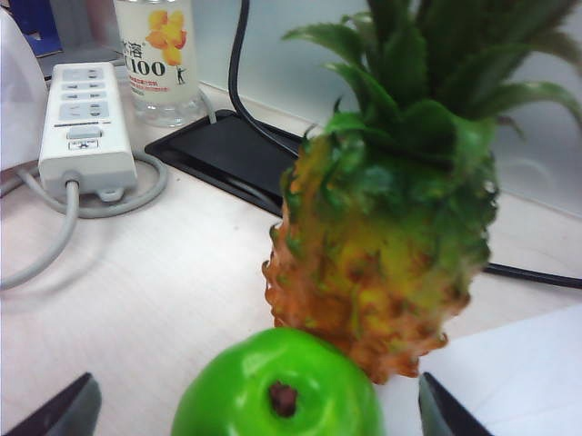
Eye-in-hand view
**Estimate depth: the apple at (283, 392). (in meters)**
Around 0.130 meters.

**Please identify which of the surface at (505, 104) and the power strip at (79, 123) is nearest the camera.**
The surface at (505, 104).

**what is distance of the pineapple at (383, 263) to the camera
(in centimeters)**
Around 14.7 centimeters.

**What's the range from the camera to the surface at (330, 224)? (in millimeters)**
Around 151 millimeters.

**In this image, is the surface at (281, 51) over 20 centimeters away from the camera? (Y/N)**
Y.

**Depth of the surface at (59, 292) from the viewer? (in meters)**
Around 0.238 meters.

